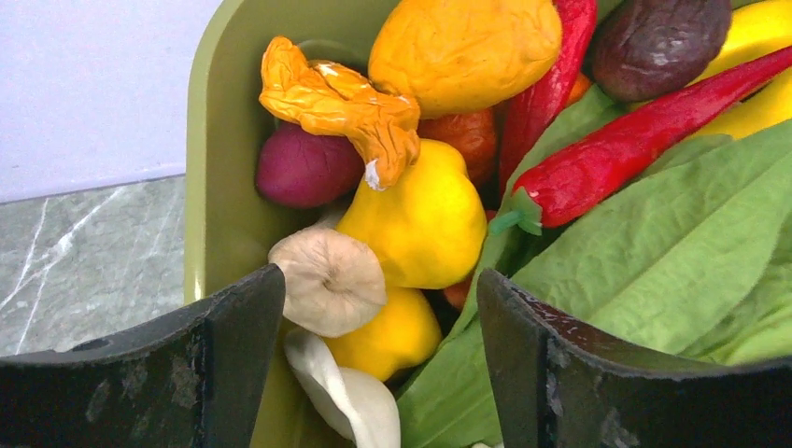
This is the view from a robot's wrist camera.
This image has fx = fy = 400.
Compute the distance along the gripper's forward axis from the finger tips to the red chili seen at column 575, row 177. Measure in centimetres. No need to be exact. About 4cm along the axis.
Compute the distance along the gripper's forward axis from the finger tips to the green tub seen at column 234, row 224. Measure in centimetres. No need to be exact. About 2cm along the axis.
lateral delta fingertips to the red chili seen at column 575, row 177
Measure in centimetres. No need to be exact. 8cm right, more or less.
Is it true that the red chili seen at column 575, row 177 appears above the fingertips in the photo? Yes.
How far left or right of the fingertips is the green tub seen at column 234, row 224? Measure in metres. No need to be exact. 0.06m left to line up with the green tub seen at column 234, row 224.
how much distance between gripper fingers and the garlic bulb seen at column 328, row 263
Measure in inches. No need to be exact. My estimate: 1in.
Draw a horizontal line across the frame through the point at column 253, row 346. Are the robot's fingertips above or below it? The robot's fingertips appear above the point at column 253, row 346 in the frame.
